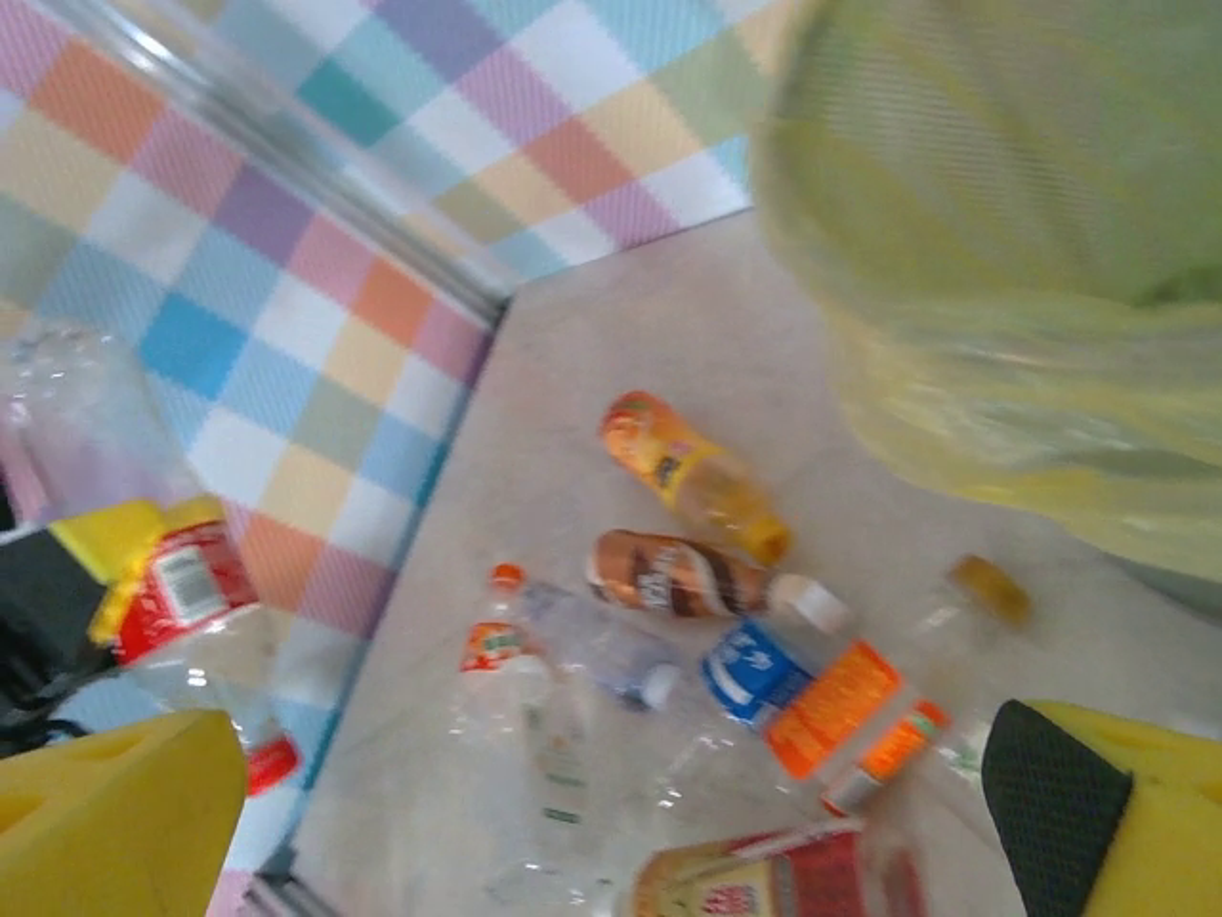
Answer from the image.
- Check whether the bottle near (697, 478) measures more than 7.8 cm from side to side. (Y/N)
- N
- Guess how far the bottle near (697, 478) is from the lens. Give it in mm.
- 531 mm
